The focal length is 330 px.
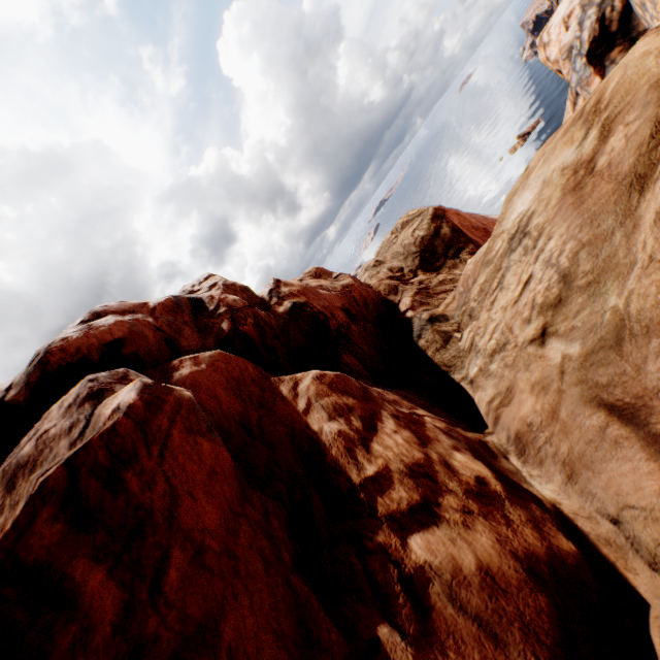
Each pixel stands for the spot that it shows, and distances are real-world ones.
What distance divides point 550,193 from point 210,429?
32.0 feet

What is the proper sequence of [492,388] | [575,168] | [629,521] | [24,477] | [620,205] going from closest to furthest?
1. [24,477]
2. [629,521]
3. [620,205]
4. [575,168]
5. [492,388]

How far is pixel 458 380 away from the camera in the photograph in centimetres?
1112

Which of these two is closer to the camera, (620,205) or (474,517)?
(474,517)

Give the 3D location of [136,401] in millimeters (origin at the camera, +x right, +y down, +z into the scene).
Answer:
(-2911, 1079, 4969)

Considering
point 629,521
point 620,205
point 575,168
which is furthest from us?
point 575,168

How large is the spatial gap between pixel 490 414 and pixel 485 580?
518 centimetres

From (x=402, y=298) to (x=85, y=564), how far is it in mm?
15432

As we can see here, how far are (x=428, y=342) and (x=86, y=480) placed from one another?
1167 cm

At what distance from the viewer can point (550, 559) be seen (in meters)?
4.83

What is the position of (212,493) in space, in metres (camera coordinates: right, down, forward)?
(-1.69, 2.36, 4.77)

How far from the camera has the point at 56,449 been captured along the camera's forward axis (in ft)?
15.8

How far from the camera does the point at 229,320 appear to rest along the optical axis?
11680mm

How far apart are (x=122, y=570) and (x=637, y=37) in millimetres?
34859

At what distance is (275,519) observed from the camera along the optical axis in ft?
17.8

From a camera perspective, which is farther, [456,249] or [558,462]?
[456,249]

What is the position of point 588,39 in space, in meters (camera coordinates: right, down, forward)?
(17.97, -20.19, 22.95)

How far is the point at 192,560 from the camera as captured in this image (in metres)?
4.07

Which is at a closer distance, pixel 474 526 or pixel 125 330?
pixel 474 526

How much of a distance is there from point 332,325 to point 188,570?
35.9 feet

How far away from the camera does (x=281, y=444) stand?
7.46 metres

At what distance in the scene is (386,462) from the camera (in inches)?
255

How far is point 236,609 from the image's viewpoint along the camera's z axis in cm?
400
